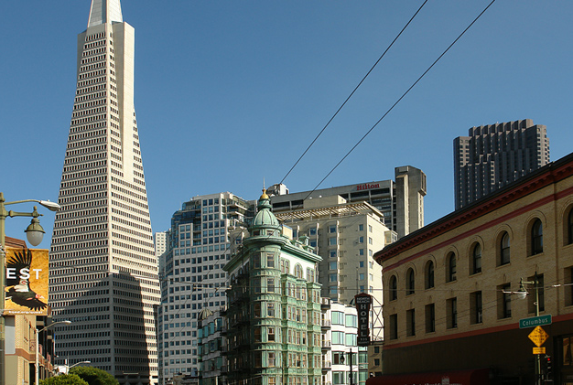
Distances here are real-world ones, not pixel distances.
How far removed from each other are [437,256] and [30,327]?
125 feet

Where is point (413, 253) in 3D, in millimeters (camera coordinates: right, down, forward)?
(9042, 4373, 58756)

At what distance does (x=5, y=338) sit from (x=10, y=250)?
7.51 meters

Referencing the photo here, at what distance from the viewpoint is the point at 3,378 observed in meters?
20.7

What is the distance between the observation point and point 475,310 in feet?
162

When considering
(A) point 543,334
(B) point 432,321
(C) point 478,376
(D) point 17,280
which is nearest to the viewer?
(D) point 17,280

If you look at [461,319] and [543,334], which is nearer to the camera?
[543,334]

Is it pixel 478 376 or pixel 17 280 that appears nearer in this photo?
pixel 17 280

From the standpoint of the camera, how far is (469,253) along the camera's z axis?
50.3 metres

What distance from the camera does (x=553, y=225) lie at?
4168 cm

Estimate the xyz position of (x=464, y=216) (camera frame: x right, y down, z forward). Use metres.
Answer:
(10.99, 1.47, 50.68)

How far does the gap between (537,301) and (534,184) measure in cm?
793

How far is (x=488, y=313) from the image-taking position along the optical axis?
47.3 meters

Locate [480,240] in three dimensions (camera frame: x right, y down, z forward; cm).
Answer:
(1155, 284, 4890)

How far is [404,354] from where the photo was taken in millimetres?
59498

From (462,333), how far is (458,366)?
2.14 m

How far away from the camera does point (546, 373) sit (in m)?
37.5

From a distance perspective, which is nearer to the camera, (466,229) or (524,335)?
(524,335)

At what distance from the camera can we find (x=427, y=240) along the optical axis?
5634 cm

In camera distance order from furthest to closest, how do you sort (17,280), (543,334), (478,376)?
(478,376), (543,334), (17,280)

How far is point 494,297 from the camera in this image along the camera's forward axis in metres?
46.8

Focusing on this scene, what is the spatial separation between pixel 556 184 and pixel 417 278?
17.6m

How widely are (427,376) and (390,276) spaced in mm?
14189
